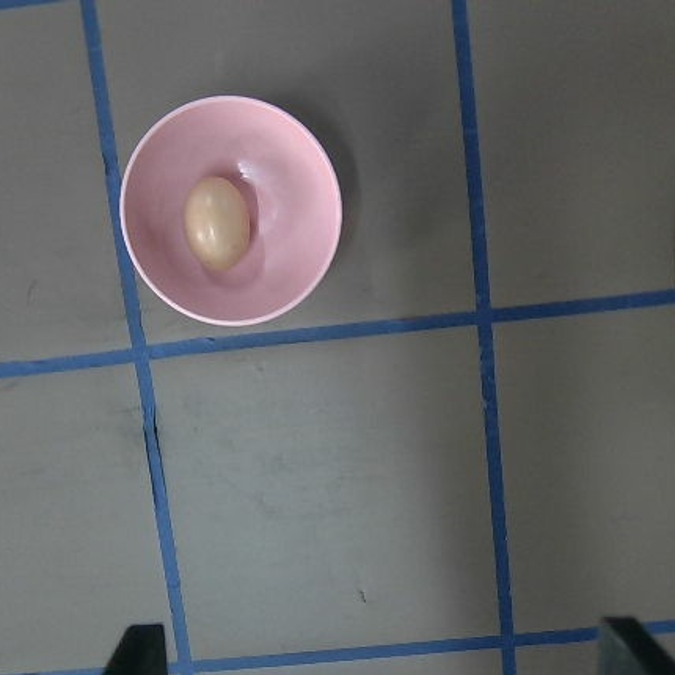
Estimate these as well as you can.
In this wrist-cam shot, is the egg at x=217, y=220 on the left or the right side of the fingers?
Left

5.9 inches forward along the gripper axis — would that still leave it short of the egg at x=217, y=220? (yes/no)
Yes

